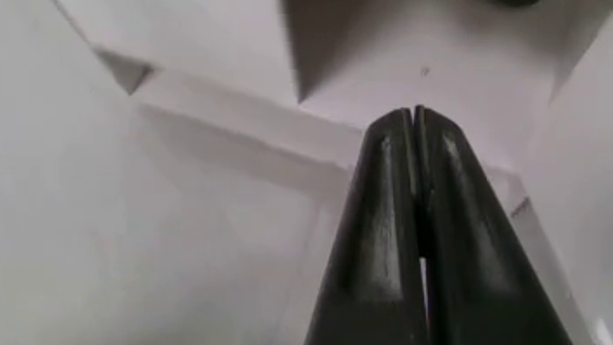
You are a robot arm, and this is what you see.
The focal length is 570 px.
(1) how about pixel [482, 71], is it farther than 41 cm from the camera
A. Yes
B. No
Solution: A
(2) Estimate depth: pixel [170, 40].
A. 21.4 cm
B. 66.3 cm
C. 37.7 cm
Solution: B
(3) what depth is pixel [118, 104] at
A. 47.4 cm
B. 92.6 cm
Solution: B
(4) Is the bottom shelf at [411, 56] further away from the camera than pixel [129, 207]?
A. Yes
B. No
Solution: B
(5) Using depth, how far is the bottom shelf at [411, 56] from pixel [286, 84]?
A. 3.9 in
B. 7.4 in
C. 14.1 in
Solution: B
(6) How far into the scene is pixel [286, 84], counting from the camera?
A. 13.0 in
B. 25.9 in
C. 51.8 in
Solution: B
